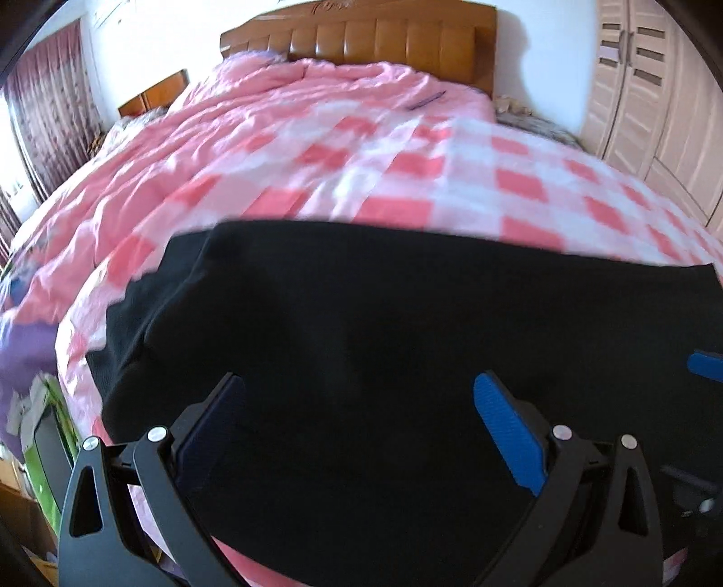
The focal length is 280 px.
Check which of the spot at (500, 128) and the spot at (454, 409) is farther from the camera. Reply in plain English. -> Between the spot at (500, 128) and the spot at (454, 409), the one lying at greater depth is the spot at (500, 128).
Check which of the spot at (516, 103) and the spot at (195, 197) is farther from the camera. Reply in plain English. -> Between the spot at (516, 103) and the spot at (195, 197), the one lying at greater depth is the spot at (516, 103).
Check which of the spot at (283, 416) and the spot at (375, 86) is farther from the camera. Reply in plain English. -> Between the spot at (283, 416) and the spot at (375, 86), the one lying at greater depth is the spot at (375, 86).
